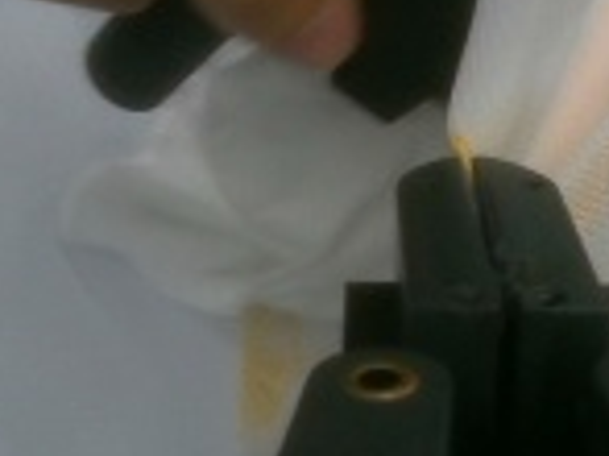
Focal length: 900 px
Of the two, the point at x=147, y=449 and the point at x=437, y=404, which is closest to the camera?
point at x=437, y=404
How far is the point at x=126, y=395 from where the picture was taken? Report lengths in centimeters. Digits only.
25.0
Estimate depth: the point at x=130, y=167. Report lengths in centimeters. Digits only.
26.8
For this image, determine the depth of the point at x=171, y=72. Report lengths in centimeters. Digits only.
20.3
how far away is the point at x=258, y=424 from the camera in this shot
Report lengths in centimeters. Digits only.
24.7
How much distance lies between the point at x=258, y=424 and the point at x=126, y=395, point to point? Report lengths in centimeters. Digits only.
3.7
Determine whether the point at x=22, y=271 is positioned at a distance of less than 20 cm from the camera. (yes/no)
No.
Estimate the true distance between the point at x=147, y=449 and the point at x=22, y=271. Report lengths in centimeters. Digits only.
6.4
